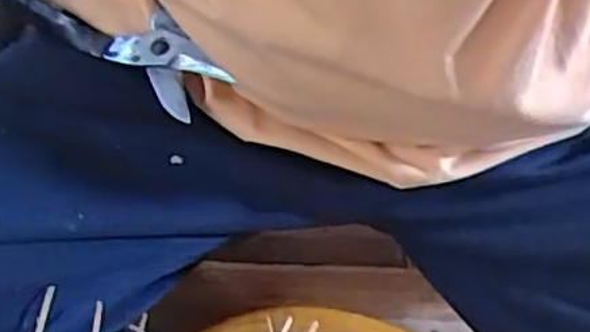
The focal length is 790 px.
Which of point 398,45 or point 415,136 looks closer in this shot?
point 398,45

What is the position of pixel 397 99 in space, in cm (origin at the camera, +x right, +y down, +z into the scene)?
(4.5, -3.0, 34.8)

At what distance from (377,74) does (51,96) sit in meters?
0.17

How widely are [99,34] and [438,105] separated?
18.7 centimetres

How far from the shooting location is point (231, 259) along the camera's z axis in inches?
21.40

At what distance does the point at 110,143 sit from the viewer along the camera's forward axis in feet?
1.30

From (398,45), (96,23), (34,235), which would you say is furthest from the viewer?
(96,23)

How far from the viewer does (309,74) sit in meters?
0.35

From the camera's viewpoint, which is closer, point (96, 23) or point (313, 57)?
point (313, 57)

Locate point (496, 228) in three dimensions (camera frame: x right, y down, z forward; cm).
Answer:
(11.0, 3.4, 43.7)

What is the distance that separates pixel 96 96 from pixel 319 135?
0.383 feet

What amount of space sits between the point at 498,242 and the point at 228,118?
0.536 feet

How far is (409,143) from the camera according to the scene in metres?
0.41

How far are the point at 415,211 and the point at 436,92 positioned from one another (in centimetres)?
11.6

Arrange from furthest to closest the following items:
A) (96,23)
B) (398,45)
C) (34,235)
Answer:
(96,23), (34,235), (398,45)

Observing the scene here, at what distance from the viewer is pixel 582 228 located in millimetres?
431

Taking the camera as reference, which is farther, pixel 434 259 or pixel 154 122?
pixel 434 259

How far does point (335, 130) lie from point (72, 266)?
0.483 feet

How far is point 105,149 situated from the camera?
15.55 inches

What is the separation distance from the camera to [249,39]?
35.4 cm

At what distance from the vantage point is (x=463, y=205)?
1.437ft

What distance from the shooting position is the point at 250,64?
36.4 centimetres

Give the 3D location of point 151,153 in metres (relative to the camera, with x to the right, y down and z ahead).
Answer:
(-0.073, -0.007, 0.401)
